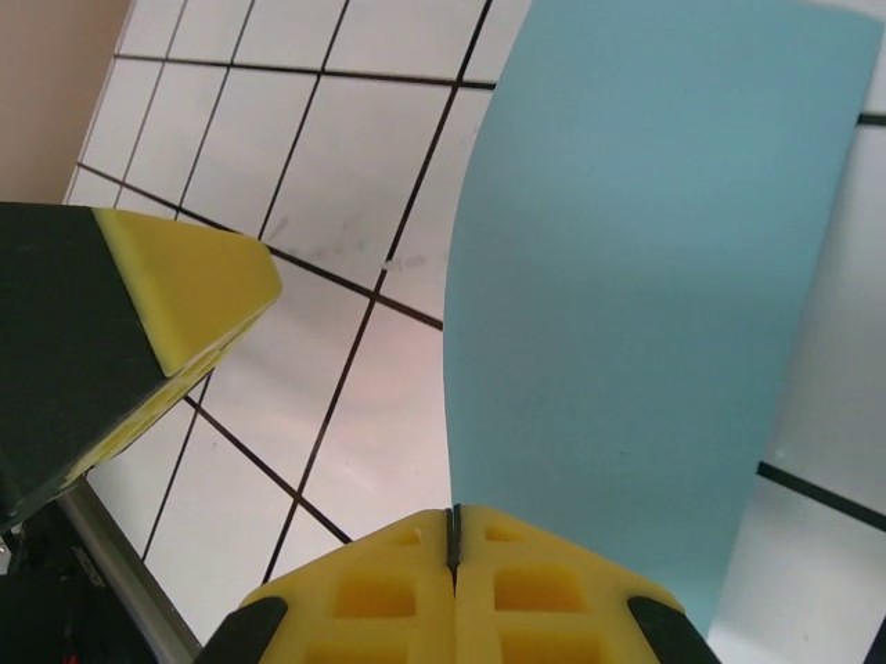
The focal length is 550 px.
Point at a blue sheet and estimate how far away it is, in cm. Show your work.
Pixel: (662, 141)
Edges: (454, 230), (796, 326)
Span in pixels = √((796 − 454)² + (326 − 230)²) = 355 px
Actual span ≈ 12.6 cm
Distance = focal length × actual span / span in pixels = 550 × 12.6 / 355 = 19.5 cm
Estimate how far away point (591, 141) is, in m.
0.197
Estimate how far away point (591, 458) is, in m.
0.176
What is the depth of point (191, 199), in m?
0.357
